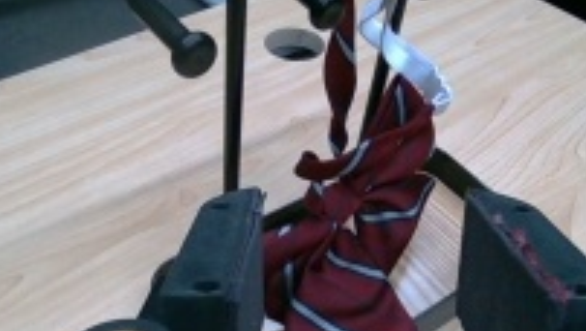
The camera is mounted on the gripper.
The necktie @ (355, 239) and the point at (512, 36): how much farther off is the second one?

258 mm

Work out how far the rack @ (233, 76) is from the camera's viewpoint.

263 mm

Camera distance of the point at (187, 193)?

393 mm

How far back is the point at (436, 10) relative to the point at (236, 123), as seen by the camera?

300 mm

